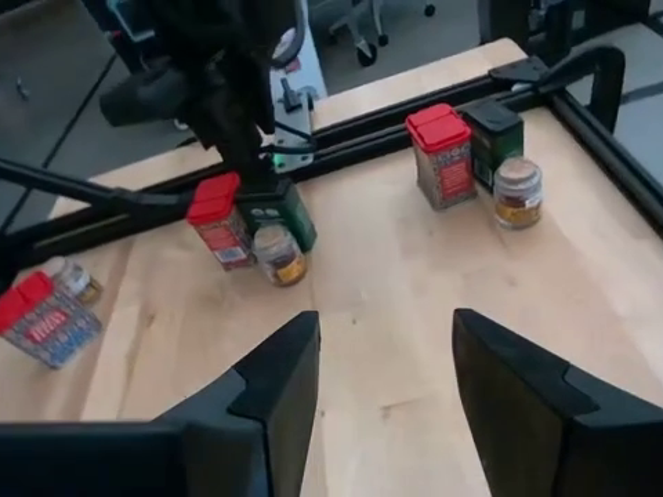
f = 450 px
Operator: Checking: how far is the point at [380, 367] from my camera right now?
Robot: About 360 millimeters.
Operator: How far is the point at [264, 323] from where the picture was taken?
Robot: About 428 millimeters.
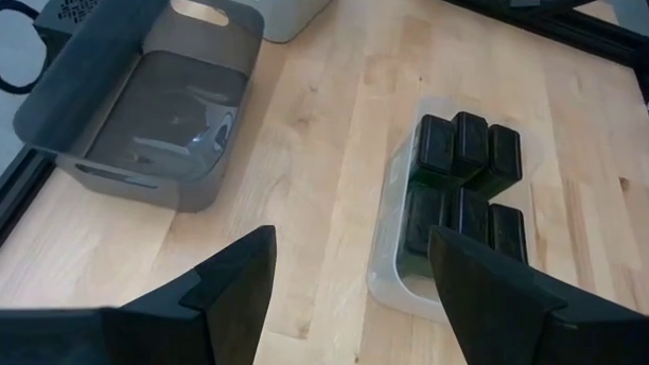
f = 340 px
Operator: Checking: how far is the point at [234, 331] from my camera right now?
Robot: About 69 millimeters.
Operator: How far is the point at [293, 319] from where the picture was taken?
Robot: About 291 millimeters.
